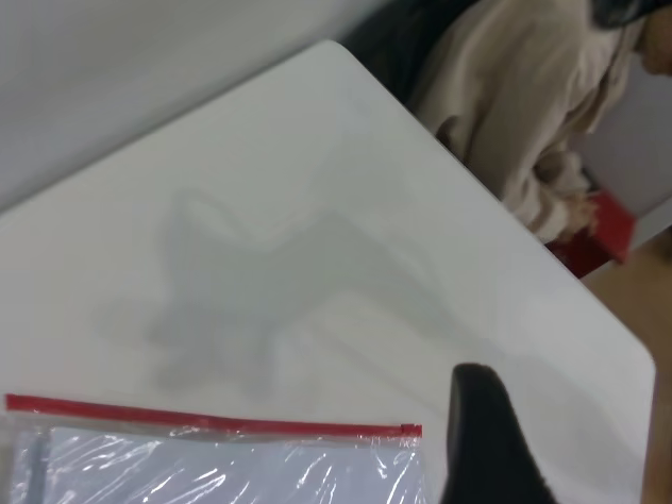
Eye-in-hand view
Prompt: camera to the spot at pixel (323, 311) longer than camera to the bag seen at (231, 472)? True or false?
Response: true

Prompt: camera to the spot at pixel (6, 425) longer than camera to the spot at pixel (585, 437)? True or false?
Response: false

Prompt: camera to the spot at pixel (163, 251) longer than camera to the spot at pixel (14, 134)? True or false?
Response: true

